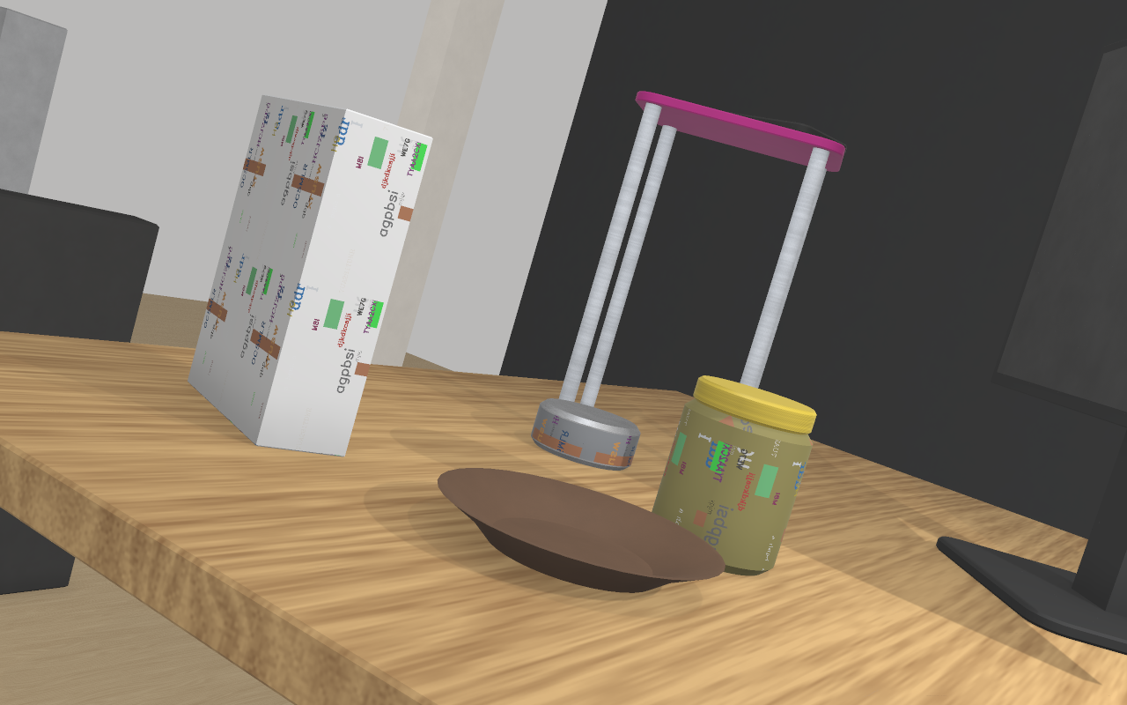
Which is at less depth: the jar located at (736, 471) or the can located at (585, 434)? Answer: The jar is nearer the lens.
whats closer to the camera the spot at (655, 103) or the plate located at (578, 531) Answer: The plate located at (578, 531), I think.
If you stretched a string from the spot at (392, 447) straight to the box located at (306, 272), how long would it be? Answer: approx 155 mm
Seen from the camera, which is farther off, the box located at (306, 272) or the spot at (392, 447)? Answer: The spot at (392, 447) is more distant.
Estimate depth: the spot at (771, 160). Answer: It's about 4473 mm away.
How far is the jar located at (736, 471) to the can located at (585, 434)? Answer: Around 222 mm.
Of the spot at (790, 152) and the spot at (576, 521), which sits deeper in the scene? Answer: My answer is the spot at (790, 152).
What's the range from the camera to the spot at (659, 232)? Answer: I'd estimate 4993 mm.
